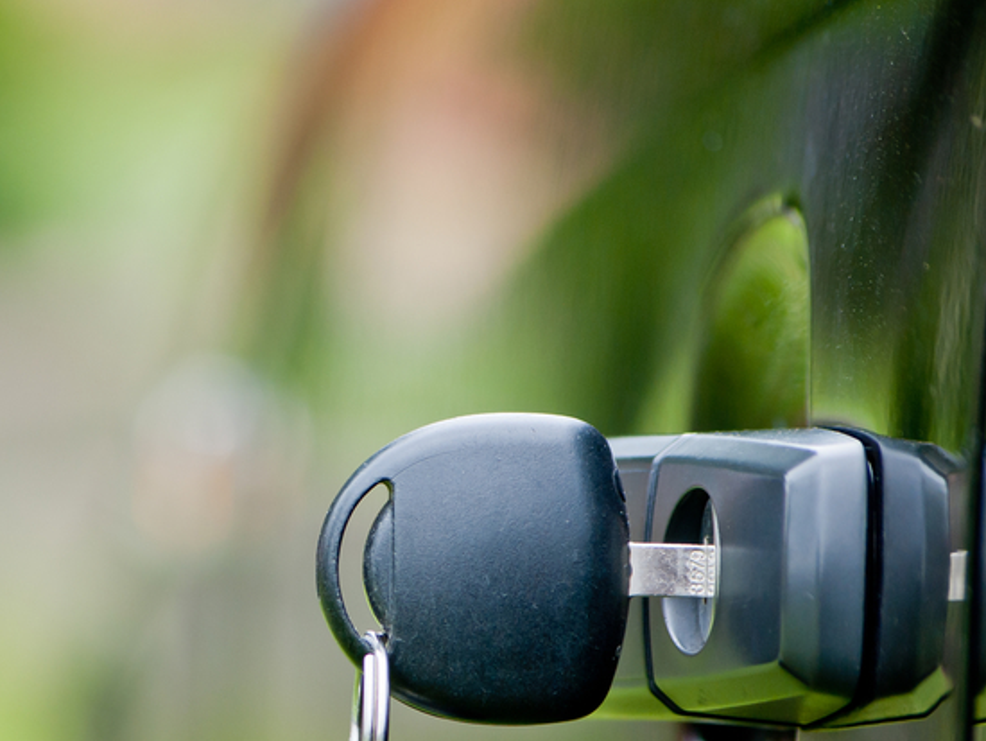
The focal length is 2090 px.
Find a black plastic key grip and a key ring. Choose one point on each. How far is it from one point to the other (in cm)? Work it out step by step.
Black plastic key grip: at (492, 566), depth ≈ 22.3 cm
Key ring: at (370, 729), depth ≈ 21.8 cm
Gap across the image ≈ 2.2 cm
Depth gap = 22.3 − 21.8 = 0.5 cm
Straight-line distance = √(gap across the image² + depth gap²) = √(2.2² + 0.5²) = 2.3 cm
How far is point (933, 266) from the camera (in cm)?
25.1
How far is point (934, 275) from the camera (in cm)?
25.1
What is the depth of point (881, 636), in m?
0.234
